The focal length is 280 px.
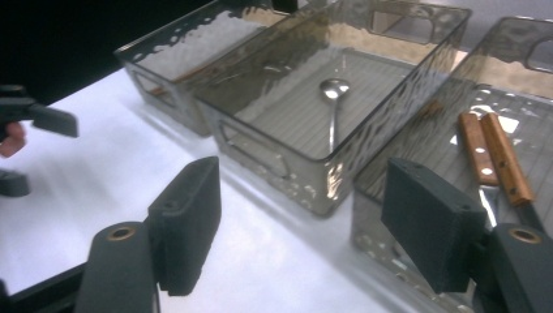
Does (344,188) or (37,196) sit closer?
(344,188)

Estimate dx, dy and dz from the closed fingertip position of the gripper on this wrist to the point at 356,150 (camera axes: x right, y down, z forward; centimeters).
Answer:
(5.3, -1.1, 10.6)

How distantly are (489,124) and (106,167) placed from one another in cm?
40.5

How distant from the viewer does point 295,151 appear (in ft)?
0.641

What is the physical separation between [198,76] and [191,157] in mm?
89

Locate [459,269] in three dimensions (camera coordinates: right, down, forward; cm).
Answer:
(4.7, 2.9, 7.1)

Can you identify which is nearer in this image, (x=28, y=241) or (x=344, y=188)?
(x=344, y=188)

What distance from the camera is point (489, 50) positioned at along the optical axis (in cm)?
29.7

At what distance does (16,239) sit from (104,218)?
8.7cm

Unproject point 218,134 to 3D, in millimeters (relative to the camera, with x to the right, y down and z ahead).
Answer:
(-58, -22, 286)

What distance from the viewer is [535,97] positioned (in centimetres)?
29.7

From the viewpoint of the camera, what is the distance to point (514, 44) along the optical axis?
11.13 inches

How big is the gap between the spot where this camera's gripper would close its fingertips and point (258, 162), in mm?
144

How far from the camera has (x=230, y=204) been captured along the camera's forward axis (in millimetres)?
267

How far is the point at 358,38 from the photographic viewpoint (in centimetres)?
40.1

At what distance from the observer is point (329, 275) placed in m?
0.210

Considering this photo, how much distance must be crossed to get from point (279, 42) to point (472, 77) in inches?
8.17

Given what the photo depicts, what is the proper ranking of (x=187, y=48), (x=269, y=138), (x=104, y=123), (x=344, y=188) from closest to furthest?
(x=269, y=138)
(x=344, y=188)
(x=104, y=123)
(x=187, y=48)

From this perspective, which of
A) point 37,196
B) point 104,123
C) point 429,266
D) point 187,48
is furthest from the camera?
point 187,48

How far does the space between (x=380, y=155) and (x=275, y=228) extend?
10.9cm

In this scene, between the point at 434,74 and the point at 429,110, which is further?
the point at 434,74

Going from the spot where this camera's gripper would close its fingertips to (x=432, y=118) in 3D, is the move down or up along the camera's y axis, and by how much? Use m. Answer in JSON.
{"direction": "up", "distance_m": 0.040}

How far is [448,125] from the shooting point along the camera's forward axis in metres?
0.288

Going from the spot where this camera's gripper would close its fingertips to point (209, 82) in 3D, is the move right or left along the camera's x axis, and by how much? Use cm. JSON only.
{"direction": "left", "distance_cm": 7.3}

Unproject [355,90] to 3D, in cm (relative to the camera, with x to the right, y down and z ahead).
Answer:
(9.9, -8.2, 35.3)

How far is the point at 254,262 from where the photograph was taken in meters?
0.225

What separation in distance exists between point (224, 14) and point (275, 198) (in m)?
0.340
